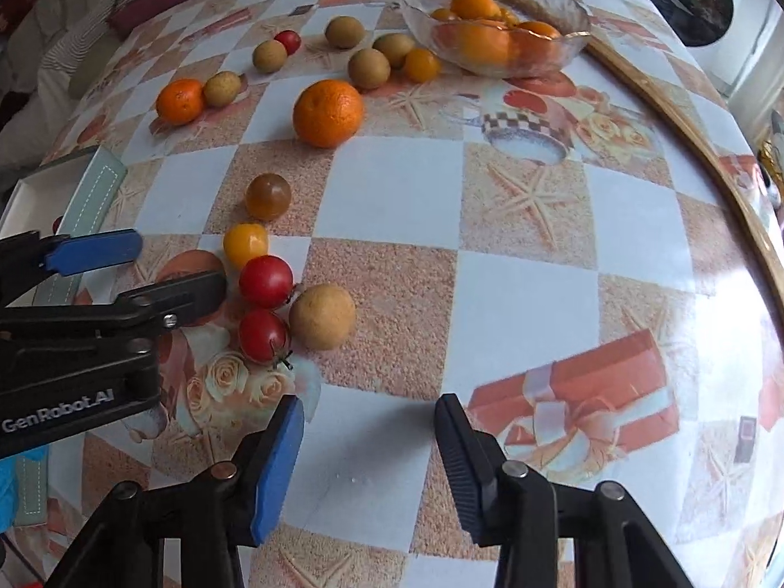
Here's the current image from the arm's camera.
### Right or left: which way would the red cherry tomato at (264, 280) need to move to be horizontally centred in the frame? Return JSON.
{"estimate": "right"}

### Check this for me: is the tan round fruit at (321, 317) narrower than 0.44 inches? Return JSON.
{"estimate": false}

